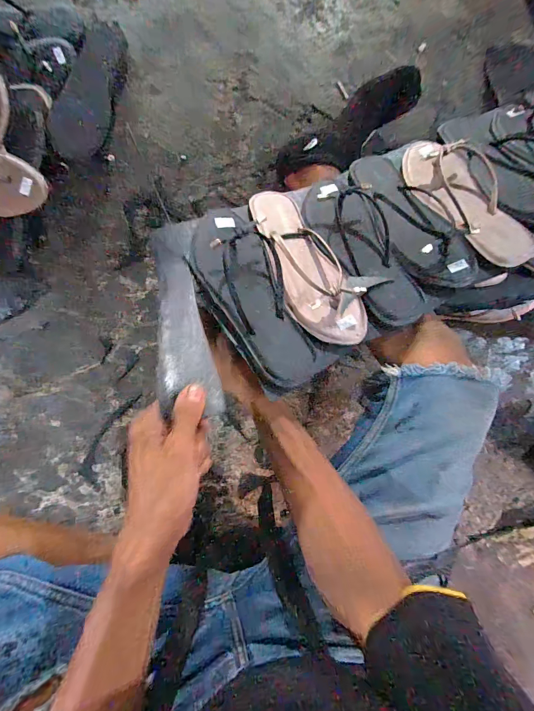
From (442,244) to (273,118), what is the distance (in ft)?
1.25

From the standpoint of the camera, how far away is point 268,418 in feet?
1.23

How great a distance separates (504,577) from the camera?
579 mm

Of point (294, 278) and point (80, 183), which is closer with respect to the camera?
point (294, 278)

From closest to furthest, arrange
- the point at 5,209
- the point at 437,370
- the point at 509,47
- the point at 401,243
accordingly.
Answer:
the point at 437,370 → the point at 401,243 → the point at 5,209 → the point at 509,47

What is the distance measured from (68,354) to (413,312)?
1.840 feet

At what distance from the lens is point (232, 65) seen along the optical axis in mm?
574

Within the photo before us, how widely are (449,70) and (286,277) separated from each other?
1.693 feet

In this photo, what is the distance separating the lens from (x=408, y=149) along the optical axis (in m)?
0.51

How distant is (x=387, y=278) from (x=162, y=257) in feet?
0.94

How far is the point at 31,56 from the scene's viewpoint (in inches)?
20.58

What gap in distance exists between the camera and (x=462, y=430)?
0.37 meters

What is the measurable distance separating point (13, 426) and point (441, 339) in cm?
69.2

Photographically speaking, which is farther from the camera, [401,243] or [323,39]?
[323,39]

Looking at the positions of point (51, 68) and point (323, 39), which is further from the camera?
point (323, 39)

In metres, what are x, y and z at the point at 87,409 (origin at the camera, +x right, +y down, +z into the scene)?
(-0.311, 0.095, 0.577)

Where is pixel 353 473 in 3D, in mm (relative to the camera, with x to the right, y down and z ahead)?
(106, 144, 405)

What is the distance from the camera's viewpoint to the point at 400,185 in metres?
0.49

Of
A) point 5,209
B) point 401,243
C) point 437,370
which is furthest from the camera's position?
point 5,209

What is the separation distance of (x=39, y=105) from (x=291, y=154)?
405mm

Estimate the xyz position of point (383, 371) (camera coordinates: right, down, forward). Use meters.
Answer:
(0.149, 0.020, 0.424)

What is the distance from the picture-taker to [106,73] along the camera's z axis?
55.8 cm

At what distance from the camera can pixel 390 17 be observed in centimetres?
59.4
